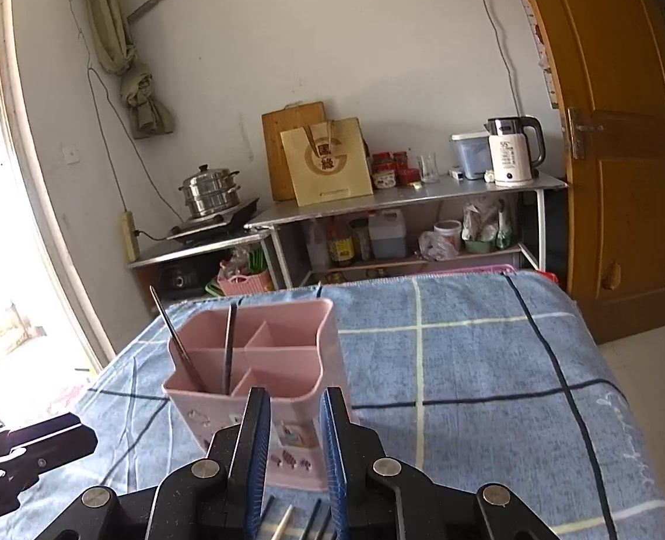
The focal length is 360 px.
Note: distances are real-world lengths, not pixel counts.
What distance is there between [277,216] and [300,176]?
197 millimetres

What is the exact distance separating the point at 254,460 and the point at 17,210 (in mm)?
1712

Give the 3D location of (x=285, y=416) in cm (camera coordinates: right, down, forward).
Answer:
(-3.3, 10.7, 24.6)

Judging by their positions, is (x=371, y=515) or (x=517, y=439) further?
(x=517, y=439)

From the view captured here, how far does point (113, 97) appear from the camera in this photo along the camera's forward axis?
1.411m

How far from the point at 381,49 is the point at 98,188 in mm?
1416

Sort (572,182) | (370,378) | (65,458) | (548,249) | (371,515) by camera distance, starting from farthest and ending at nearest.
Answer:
(548,249) → (572,182) → (370,378) → (65,458) → (371,515)

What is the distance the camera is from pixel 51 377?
6.465ft

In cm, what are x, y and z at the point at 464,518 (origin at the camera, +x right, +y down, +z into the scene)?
(3.1, 5.2, 6.1)

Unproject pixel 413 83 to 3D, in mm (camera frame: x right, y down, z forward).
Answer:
(380, -845, 1443)

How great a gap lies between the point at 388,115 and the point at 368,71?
0.229m

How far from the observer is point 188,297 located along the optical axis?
1595 millimetres

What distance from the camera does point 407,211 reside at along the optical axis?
5.306ft

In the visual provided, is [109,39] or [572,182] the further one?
[109,39]

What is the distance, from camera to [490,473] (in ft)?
0.801

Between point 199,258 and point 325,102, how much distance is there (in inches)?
36.83

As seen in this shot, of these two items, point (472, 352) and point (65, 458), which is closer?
point (65, 458)

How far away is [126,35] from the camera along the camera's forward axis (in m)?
1.345

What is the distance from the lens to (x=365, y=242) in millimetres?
1645

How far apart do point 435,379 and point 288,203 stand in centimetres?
133.4

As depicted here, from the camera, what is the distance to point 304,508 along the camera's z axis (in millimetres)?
254

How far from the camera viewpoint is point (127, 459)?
0.328 metres

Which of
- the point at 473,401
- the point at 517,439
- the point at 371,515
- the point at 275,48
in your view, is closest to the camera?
the point at 371,515
